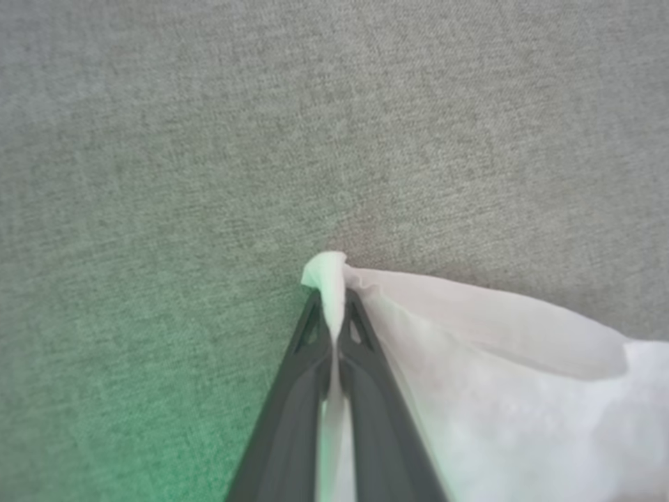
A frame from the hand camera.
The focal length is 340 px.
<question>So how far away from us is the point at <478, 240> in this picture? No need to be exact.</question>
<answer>About 108 mm.</answer>
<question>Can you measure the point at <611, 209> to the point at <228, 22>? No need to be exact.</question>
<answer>Straight line: 138 mm.</answer>
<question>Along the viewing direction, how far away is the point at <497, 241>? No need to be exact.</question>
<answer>It's roughly 109 mm from the lens.</answer>
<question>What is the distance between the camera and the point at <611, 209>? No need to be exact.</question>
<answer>Looks like 114 mm.</answer>
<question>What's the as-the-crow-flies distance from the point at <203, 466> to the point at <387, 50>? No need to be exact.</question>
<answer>Somewhere around 133 mm.</answer>
